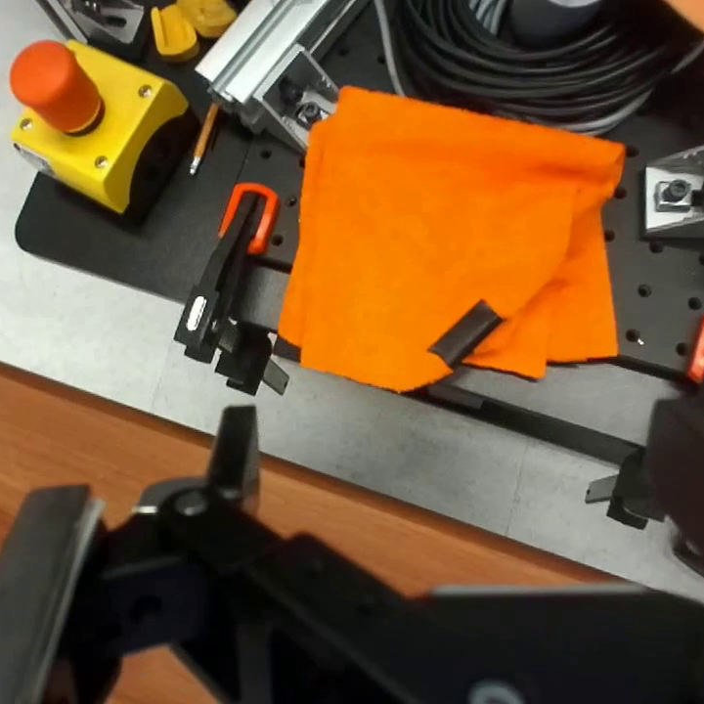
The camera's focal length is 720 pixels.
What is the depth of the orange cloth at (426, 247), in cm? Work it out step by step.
Actual span ≈ 17.0 cm
Edges: (299, 227), (608, 276)
Span in the image = sqrt((608 - 299)^2 + (276 - 227)^2) = 313 px
Depth = focal length * actual span / span in the image = 720 * 17.0 / 313 = 39.1 cm
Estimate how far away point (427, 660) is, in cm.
7.3
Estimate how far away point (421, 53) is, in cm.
40.5
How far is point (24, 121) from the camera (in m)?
0.42
